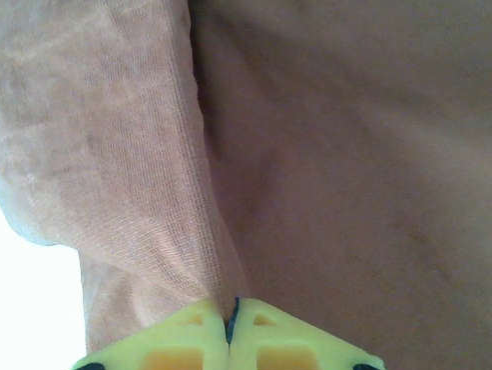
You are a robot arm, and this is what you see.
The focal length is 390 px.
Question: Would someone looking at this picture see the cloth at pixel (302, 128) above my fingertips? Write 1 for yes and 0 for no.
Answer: 1

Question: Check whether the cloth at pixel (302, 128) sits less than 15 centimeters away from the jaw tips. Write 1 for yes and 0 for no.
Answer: 1

